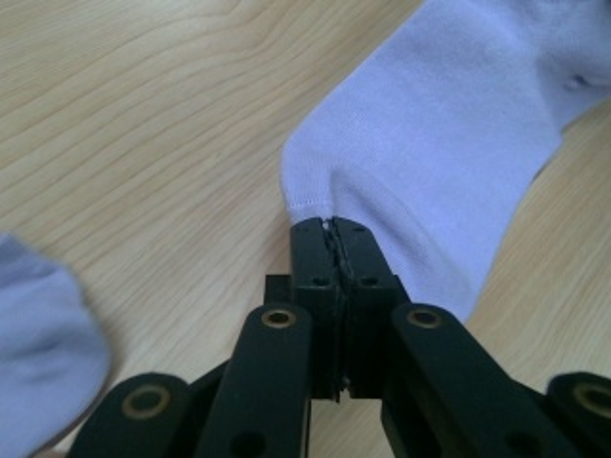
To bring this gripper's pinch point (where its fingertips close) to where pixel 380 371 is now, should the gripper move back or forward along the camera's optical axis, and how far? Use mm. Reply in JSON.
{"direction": "back", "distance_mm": 33}

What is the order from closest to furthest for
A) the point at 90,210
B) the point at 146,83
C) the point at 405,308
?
the point at 405,308 < the point at 90,210 < the point at 146,83

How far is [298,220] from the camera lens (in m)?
0.116

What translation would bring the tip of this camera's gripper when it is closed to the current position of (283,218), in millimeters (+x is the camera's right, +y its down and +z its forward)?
(-12, -12, 46)

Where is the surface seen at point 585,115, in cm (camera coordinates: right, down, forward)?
(13.3, -5.4, 20.4)

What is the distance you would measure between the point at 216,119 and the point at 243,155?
21 millimetres

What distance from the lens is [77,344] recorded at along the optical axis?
0.128m

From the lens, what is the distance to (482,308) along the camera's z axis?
0.513 feet

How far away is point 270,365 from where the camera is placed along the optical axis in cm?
6.1

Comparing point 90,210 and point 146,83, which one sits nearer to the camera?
point 90,210

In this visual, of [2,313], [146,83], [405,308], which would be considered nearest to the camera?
[405,308]

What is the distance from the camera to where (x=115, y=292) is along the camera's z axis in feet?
0.457

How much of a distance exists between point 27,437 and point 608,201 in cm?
23.5

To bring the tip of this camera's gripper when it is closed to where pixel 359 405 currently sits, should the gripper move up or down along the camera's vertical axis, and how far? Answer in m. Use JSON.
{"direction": "down", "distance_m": 0.050}

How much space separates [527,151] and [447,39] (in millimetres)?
60

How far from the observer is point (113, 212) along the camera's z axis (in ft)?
0.494

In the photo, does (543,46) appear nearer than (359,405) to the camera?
No

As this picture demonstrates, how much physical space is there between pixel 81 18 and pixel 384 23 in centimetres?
14.6

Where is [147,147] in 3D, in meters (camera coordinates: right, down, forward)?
(-0.064, -0.033, 0.164)

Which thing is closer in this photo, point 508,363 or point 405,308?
point 405,308

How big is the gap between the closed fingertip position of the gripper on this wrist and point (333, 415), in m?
0.057

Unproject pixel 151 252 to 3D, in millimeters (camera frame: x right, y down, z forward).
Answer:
(-56, 9, 147)

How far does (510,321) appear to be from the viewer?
157mm

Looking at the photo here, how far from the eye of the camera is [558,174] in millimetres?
187

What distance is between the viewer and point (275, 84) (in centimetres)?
18.6

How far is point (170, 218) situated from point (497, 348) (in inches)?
5.03

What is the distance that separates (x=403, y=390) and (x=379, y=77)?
13.2 centimetres
